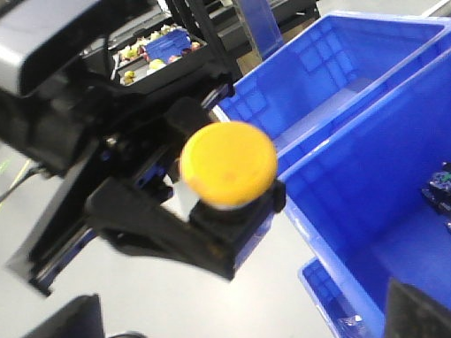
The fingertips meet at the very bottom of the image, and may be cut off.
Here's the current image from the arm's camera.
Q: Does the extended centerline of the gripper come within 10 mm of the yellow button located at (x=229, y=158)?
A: No
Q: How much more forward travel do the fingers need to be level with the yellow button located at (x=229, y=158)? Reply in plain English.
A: In the pointing direction, the distance still to close between the jaws and the yellow button located at (x=229, y=158) is 6.9 cm.
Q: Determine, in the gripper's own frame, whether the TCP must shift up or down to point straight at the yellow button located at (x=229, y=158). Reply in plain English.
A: In the end effector's frame, pointing straight at the yellow button located at (x=229, y=158) requires the gripper to move up.
